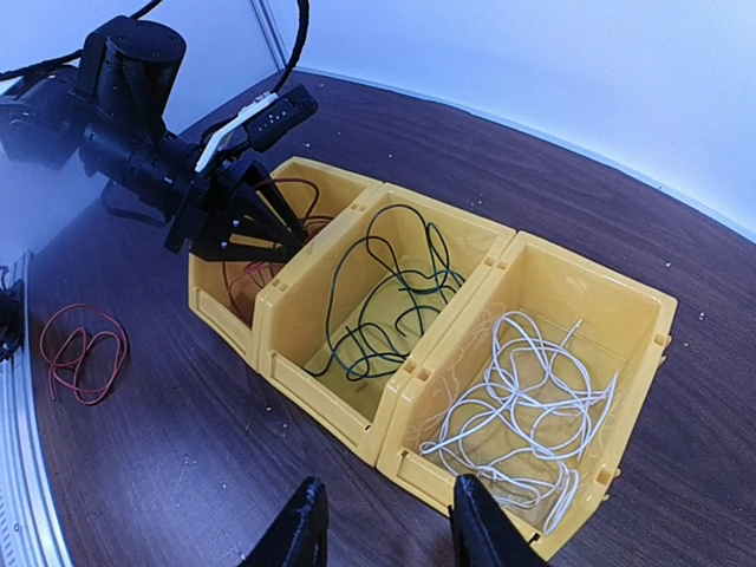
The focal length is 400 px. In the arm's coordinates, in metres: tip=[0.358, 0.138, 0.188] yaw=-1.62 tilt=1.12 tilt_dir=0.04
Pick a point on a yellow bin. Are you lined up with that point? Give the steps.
Yellow bin: at (541, 280)
Going straight down, the gripper lands at: (441, 535)
Error right in the image ≈ 0.088 m
Error up in the image ≈ 0.154 m
Image right, in the arm's axes = (cos(yaw), sin(yaw)) = (cos(-1.62), sin(-1.62)) = (-0.049, -0.999)
Image up, in the arm's axes = (-sin(yaw), cos(yaw)) = (0.999, -0.049)
Move = error right × image right + error up × image up = 0.088 × (-0.049, -0.999) + 0.154 × (0.999, -0.049) = (0.150, -0.095) m
Target = tip + move = (0.358, 0.138) + (0.150, -0.095) = (0.508, 0.043) m
Length of the move = √(0.150² + (-0.095)²) = 0.178 m
Lined up (within 0.02 m)? 0.178 ≥ 0.02, so no
